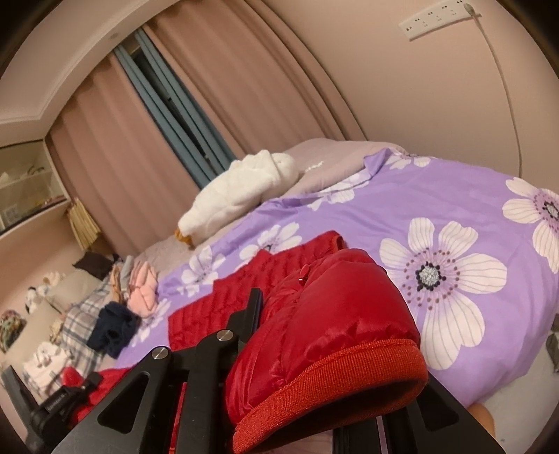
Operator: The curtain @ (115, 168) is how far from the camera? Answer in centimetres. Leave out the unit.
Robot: 127.3
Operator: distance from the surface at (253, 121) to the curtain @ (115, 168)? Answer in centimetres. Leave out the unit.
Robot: 114.0
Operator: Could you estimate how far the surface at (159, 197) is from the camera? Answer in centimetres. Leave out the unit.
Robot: 142.7
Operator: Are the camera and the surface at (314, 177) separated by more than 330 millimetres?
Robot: Yes.
